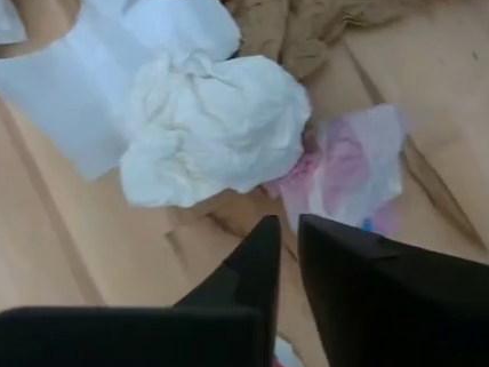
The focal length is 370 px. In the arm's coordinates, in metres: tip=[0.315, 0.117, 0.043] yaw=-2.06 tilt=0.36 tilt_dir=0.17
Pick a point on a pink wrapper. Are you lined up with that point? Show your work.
Pink wrapper: pixel (350, 168)
Going straight down, the gripper lands at: (301, 205)
Offset right in the image ≈ 0.018 m
Offset up in the image ≈ 0.015 m
Image right, in the arm's axes = (cos(yaw), sin(yaw)) = (cos(-2.06), sin(-2.06)) = (-0.470, -0.883)
Image up, in the arm's axes = (-sin(yaw), cos(yaw)) = (0.883, -0.470)
Move = offset right × image right + offset up × image up = 0.018 × (-0.470, -0.883) + 0.015 × (0.883, -0.470) = (0.005, -0.023) m
Goal = tip + move = (0.315, 0.117) + (0.005, -0.023) = (0.320, 0.094) m
Distance to move = √(0.005² + (-0.023)²) = 0.024 m
Lined up (within 0.02 m)? 0.024 ≥ 0.02, so no
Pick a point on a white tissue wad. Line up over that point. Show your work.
White tissue wad: pixel (217, 117)
Going straight down, the gripper lands at: (301, 205)
Offset right in the image ≈ -0.026 m
Offset up in the image ≈ 0.034 m
Image right, in the arm's axes = (cos(yaw), sin(yaw)) = (cos(-2.06), sin(-2.06)) = (-0.470, -0.883)
Image up, in the arm's axes = (-sin(yaw), cos(yaw)) = (0.883, -0.470)
Move = offset right × image right + offset up × image up = -0.026 × (-0.470, -0.883) + 0.034 × (0.883, -0.470) = (0.042, 0.007) m
Goal = tip + move = (0.315, 0.117) + (0.042, 0.007) = (0.357, 0.124) m
Distance to move = √(0.042² + 0.007²) = 0.043 m
Lined up before the move (within 0.02 m)? 0.043 ≥ 0.02, so no
